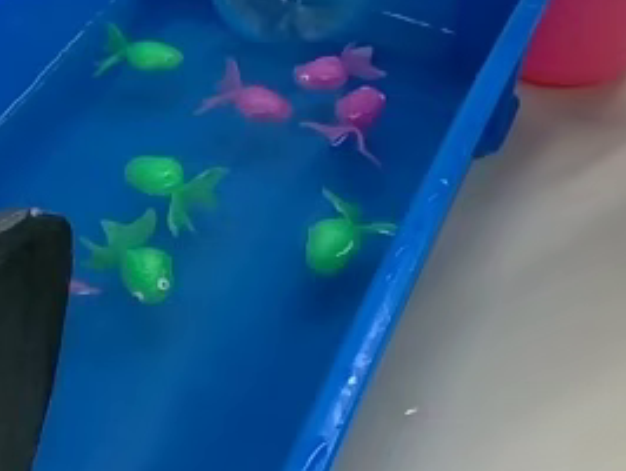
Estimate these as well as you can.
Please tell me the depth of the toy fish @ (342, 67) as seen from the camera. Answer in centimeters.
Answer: 40.6cm
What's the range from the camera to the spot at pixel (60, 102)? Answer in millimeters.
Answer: 385mm
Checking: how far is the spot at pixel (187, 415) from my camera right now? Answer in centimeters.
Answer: 29.3cm
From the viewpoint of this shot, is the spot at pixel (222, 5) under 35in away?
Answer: Yes
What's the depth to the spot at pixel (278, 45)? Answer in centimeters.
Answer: 42.0cm
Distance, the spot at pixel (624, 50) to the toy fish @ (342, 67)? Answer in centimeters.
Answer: 13.4cm
